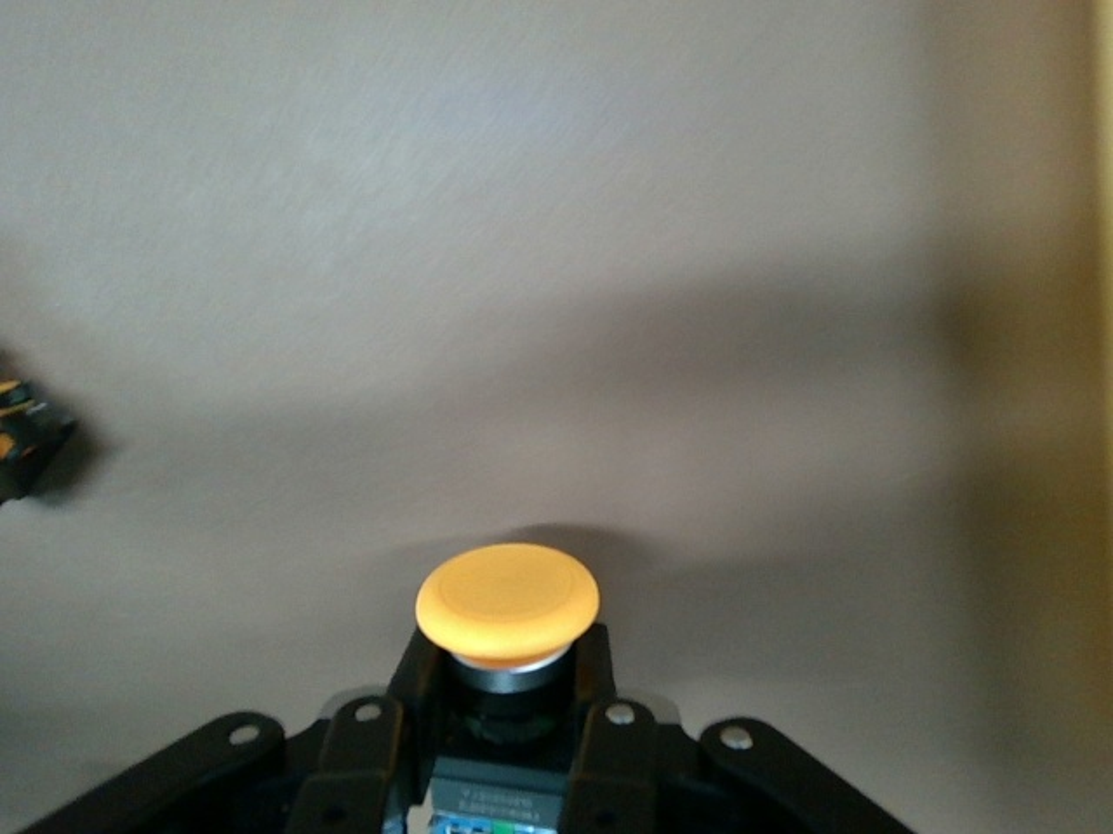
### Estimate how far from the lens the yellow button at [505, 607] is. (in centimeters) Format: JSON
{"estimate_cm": 14.0}

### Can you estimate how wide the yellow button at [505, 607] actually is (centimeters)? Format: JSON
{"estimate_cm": 3.8}

